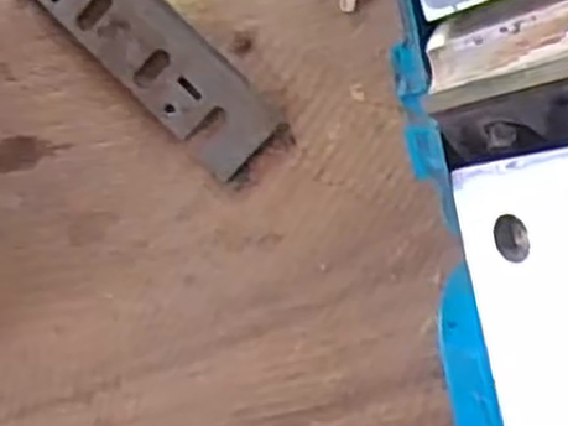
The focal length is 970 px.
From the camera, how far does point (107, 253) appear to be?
12.67 inches

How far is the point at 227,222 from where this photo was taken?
31.3cm

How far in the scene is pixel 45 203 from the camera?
32.2 centimetres

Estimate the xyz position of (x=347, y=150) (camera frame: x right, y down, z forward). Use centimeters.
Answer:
(2.0, -2.0, 30.7)

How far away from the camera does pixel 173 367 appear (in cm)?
31.8

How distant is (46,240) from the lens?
324 mm

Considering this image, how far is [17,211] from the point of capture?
32.3 cm

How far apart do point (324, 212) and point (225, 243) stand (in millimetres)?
34

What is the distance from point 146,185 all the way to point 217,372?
65 millimetres

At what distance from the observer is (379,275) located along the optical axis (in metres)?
0.308

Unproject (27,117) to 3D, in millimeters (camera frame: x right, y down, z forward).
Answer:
(-84, -32, 322)

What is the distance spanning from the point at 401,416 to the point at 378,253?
53mm

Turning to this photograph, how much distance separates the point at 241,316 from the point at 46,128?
0.292 ft

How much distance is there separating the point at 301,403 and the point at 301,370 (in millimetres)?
10

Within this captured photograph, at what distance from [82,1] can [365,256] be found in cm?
12.3

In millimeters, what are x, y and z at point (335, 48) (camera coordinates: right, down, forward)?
(17, -52, 307)

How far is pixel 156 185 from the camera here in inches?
12.43

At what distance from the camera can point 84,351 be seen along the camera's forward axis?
0.321m
